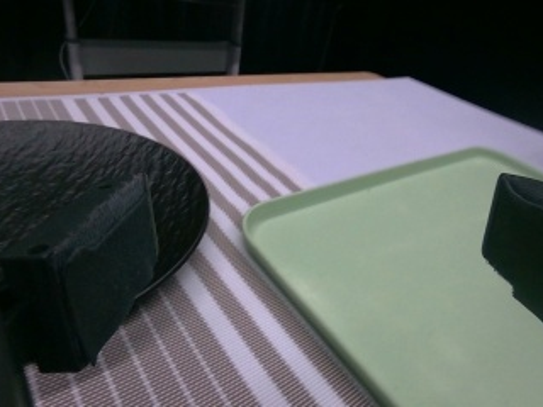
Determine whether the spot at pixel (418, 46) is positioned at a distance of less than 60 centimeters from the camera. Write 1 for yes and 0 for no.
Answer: 0
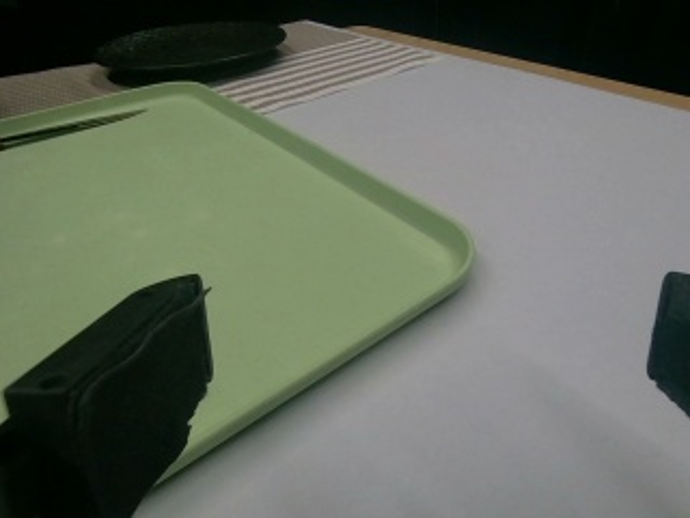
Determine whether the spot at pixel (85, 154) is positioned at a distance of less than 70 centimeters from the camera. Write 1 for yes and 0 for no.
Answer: 1
